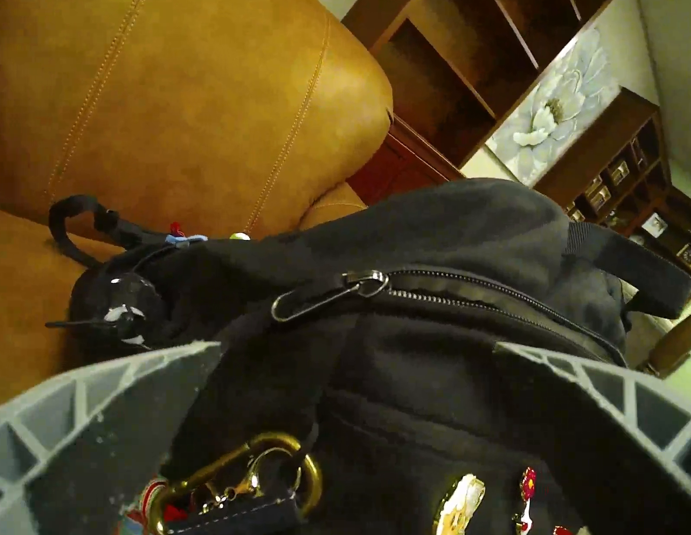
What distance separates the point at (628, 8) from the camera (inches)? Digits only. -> 88.1
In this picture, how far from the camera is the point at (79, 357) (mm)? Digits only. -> 363
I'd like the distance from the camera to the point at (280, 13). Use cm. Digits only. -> 60.3
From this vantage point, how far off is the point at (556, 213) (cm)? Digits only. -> 19.1
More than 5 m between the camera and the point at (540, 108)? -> no
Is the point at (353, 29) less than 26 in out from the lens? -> no
